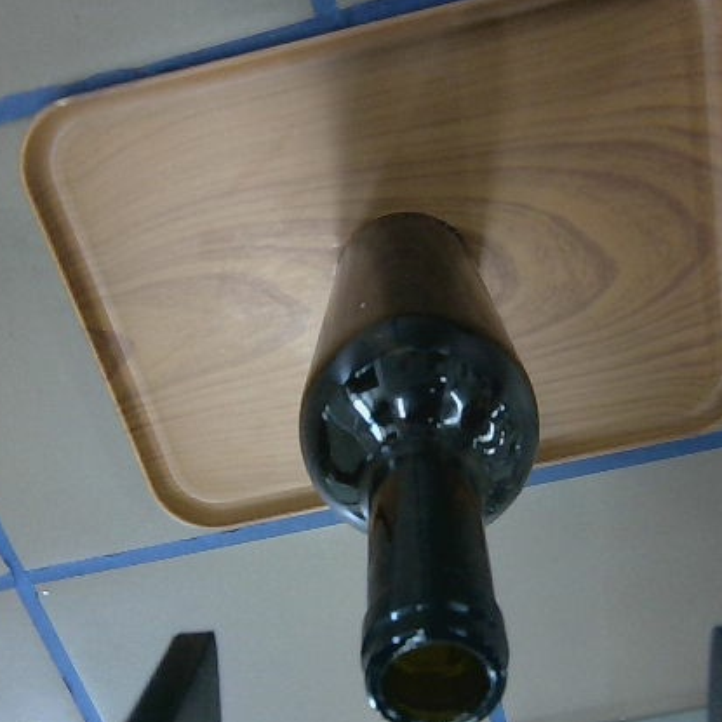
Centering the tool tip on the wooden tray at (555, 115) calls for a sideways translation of 5.6 centimetres right.
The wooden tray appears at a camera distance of 35.4 centimetres.
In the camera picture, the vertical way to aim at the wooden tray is up.
